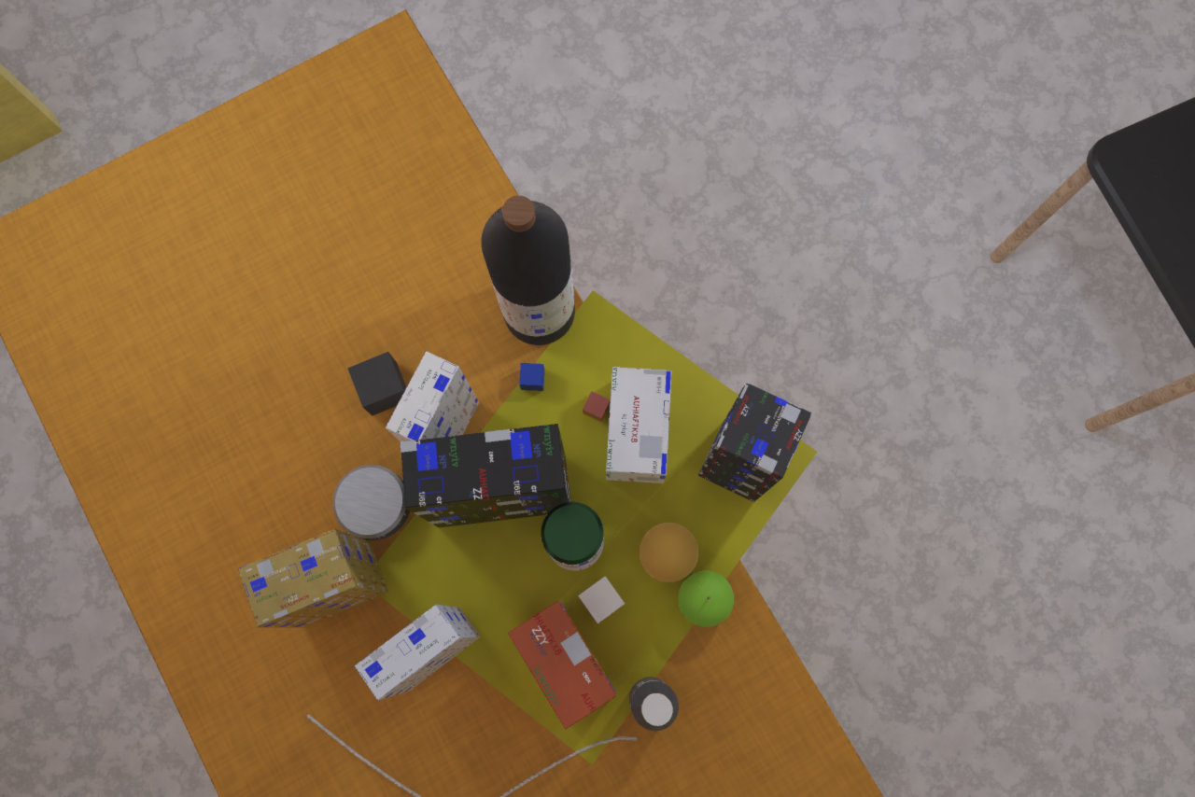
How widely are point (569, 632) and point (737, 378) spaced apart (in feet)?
3.380

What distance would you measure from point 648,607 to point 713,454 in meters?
0.230

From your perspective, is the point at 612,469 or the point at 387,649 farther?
the point at 612,469

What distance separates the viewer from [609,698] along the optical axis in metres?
1.089

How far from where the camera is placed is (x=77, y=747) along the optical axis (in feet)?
6.245

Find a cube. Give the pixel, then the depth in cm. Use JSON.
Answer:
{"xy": [601, 599], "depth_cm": 115.4}

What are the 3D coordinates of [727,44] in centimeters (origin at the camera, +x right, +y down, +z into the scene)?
(27.7, -75.3, 220.3)

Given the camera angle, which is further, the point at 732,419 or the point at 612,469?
the point at 612,469

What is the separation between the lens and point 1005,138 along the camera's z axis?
215.2cm

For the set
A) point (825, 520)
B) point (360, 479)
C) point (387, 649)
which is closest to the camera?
point (387, 649)

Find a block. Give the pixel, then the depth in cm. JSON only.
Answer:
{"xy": [378, 383], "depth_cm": 119.6}

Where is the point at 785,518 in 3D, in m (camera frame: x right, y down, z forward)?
(0.360, 0.230, 1.985)

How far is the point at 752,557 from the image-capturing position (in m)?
1.969

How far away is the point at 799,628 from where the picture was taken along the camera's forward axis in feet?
6.365

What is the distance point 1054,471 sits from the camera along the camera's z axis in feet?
6.563

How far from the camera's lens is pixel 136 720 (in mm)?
1913

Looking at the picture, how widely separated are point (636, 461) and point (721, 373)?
924 mm

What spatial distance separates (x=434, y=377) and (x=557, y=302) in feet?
0.529

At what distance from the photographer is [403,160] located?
1311 mm
